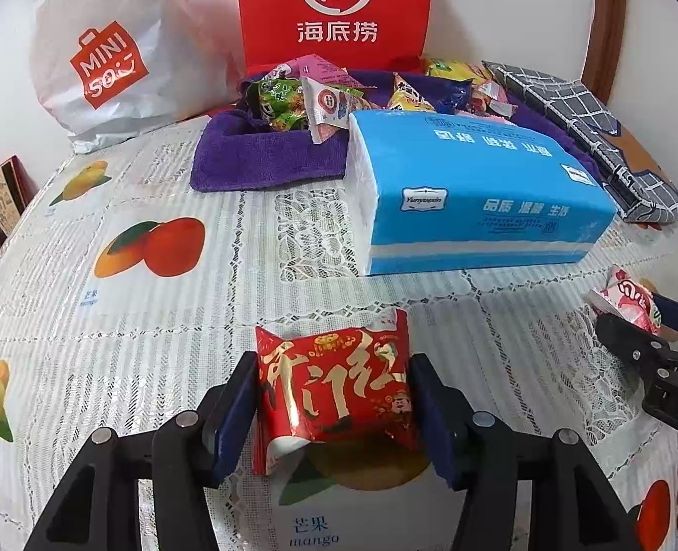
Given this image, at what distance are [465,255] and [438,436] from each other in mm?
100

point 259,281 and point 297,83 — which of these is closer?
point 259,281

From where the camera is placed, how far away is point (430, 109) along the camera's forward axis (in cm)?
20.9

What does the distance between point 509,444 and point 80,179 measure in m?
0.397

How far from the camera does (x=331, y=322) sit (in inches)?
5.40

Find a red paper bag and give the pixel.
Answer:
[336,0]

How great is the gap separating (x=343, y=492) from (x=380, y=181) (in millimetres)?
115

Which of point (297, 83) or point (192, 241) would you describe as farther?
point (297, 83)

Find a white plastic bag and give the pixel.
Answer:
(106, 65)

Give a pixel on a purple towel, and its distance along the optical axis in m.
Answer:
[261, 160], 0.186 m

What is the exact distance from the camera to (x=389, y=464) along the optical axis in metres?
0.094

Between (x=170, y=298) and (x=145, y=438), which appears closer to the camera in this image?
(x=145, y=438)

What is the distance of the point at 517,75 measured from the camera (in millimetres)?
354

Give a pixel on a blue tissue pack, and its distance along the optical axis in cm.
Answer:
(470, 200), 11.7 cm

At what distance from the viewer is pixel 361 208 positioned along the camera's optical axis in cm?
14.7

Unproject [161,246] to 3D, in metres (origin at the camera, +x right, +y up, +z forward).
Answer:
(-0.109, 0.018, 0.166)

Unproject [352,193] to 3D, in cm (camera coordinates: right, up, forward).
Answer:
(0.8, 4.7, 17.3)

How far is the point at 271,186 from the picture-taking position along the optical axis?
0.204 m

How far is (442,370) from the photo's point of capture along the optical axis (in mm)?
122

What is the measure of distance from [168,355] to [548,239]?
0.667 feet

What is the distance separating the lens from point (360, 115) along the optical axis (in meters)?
0.154
